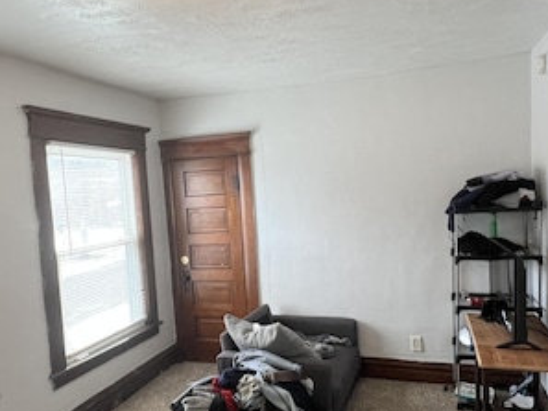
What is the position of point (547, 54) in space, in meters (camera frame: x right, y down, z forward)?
(1.63, -0.89, 2.88)

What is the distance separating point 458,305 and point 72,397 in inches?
110

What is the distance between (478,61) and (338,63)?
1021 mm

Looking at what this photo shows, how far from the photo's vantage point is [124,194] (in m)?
3.77

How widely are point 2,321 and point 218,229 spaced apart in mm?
1964

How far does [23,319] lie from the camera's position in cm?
262

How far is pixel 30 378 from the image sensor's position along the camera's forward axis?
262 cm

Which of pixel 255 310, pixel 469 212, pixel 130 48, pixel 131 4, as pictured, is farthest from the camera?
pixel 255 310

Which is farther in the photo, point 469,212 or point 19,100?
point 469,212

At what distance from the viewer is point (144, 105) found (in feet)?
13.0

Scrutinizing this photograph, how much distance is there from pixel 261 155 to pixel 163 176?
95 cm

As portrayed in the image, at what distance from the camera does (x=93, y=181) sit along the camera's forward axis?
3.40m

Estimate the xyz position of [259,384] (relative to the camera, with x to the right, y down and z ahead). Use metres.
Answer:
(-0.09, 1.02, 2.51)

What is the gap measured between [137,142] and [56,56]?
1.16 m

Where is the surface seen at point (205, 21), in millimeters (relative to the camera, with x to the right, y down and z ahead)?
(-350, -909, 2299)

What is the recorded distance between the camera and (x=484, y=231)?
3357 mm

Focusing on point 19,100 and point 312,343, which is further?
point 312,343

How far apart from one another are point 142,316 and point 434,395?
241cm

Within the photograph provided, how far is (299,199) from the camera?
12.5 feet

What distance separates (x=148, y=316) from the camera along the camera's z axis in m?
3.87

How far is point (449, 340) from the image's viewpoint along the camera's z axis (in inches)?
138

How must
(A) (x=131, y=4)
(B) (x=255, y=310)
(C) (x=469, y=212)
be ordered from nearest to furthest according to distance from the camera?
1. (A) (x=131, y=4)
2. (C) (x=469, y=212)
3. (B) (x=255, y=310)

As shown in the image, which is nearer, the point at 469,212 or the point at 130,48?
the point at 130,48
